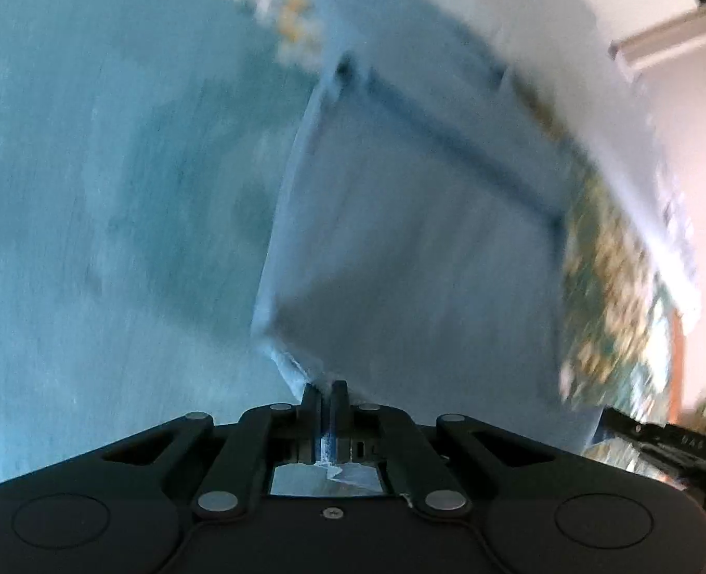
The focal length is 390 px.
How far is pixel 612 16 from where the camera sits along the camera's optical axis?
44.70 inches

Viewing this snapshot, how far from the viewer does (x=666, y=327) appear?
2.330 ft

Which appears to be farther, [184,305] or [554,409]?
[554,409]

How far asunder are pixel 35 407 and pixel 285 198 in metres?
0.184

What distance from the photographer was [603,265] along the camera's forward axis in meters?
0.486

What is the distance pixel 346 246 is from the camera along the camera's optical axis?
245 millimetres

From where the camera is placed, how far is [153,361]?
0.564ft

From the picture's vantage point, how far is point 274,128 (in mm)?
235

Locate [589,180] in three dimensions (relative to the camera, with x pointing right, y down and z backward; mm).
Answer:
(372, -168, -514)

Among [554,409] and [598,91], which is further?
[598,91]

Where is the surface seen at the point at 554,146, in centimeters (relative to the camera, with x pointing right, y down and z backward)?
(27.6, -19.1, -45.6)

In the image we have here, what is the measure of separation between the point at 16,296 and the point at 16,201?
1.99 inches

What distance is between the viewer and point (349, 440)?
10.4 cm

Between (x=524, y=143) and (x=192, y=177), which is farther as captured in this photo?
(x=524, y=143)

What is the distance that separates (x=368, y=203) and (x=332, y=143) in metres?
0.049

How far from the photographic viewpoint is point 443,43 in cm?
35.6

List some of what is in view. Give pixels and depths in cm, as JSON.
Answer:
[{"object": "light blue garment", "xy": [422, 259], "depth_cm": 28.0}, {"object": "white wall", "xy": [562, 25], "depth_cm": 55.6}, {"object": "teal blanket", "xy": [68, 207], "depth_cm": 15.8}]

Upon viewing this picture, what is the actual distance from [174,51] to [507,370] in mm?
356
